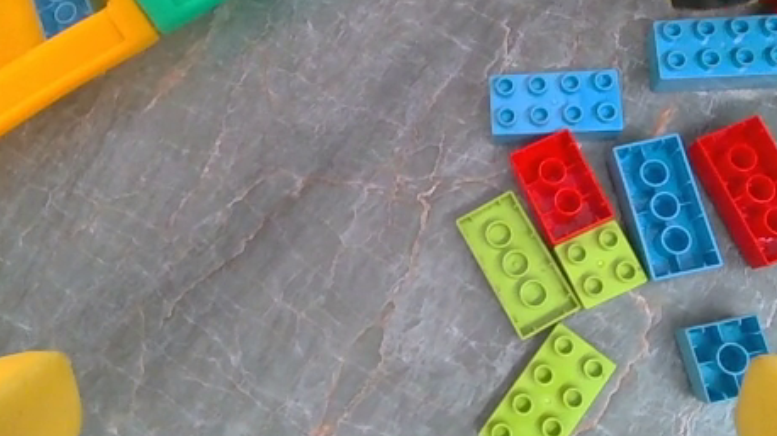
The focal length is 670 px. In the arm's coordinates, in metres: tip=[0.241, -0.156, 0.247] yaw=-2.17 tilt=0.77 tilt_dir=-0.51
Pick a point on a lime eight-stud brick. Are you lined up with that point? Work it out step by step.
Lime eight-stud brick: at (550, 399)
Going straight down, the gripper lands at: (459, 365)
Gap right in the picture ≈ 0.041 m
Gap up in the picture ≈ -0.016 m
Picture right, in the arm's axes = (cos(yaw), sin(yaw)) = (cos(-2.17), sin(-2.17)) = (-0.564, -0.826)
Picture up, in the arm's axes = (-sin(yaw), cos(yaw)) = (0.826, -0.564)
Move = gap right · picture right + gap up · picture up = 0.041 · (-0.564, -0.826) + (-0.016) · (0.826, -0.564) = (-0.036, -0.025) m
Goal = tip + move = (0.241, -0.156) + (-0.036, -0.025) = (0.205, -0.181) m
Distance to move = √((-0.036)² + (-0.025)²) = 0.044 m
Lined up (within 0.02 m)? 0.044 ≥ 0.02, so no
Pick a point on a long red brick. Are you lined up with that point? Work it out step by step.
Long red brick: at (759, 190)
Going straight down, the gripper lands at: (459, 365)
Gap right in the picture ≈ 0.143 m
Gap up in the picture ≈ 0.075 m
Picture right, in the arm's axes = (cos(yaw), sin(yaw)) = (cos(-2.17), sin(-2.17)) = (-0.564, -0.826)
Picture up, in the arm's axes = (-sin(yaw), cos(yaw)) = (0.826, -0.564)
Move = gap right · picture right + gap up · picture up = 0.143 · (-0.564, -0.826) + 0.075 · (0.826, -0.564) = (-0.019, -0.160) m
Goal = tip + move = (0.241, -0.156) + (-0.019, -0.160) = (0.222, -0.316) m
Distance to move = √((-0.019)² + (-0.160)²) = 0.161 m
Lined up (within 0.02 m)? 0.161 ≥ 0.02, so no
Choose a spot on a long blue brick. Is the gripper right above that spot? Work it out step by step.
Long blue brick: at (669, 204)
Going straight down, the gripper lands at: (459, 365)
Gap right in the picture ≈ 0.101 m
Gap up in the picture ≈ 0.070 m
Picture right, in the arm's axes = (cos(yaw), sin(yaw)) = (cos(-2.17), sin(-2.17)) = (-0.564, -0.826)
Picture up, in the arm's axes = (-sin(yaw), cos(yaw)) = (0.826, -0.564)
Move = gap right · picture right + gap up · picture up = 0.101 · (-0.564, -0.826) + 0.070 · (0.826, -0.564) = (0.001, -0.123) m
Goal = tip + move = (0.241, -0.156) + (0.001, -0.123) = (0.242, -0.279) m
Distance to move = √(0.001² + (-0.123)²) = 0.123 m
Lined up (within 0.02 m)? 0.123 ≥ 0.02, so no
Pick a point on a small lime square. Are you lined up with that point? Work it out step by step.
Small lime square: at (603, 263)
Going straight down, the gripper lands at: (459, 365)
Gap right in the picture ≈ 0.069 m
Gap up in the picture ≈ 0.043 m
Picture right, in the arm's axes = (cos(yaw), sin(yaw)) = (cos(-2.17), sin(-2.17)) = (-0.564, -0.826)
Picture up, in the arm's axes = (-sin(yaw), cos(yaw)) = (0.826, -0.564)
Move = gap right · picture right + gap up · picture up = 0.069 · (-0.564, -0.826) + 0.043 · (0.826, -0.564) = (-0.003, -0.081) m
Goal = tip + move = (0.241, -0.156) + (-0.003, -0.081) = (0.238, -0.237) m
Distance to move = √((-0.003)² + (-0.081)²) = 0.081 m
Lined up (within 0.02 m)? 0.081 ≥ 0.02, so no
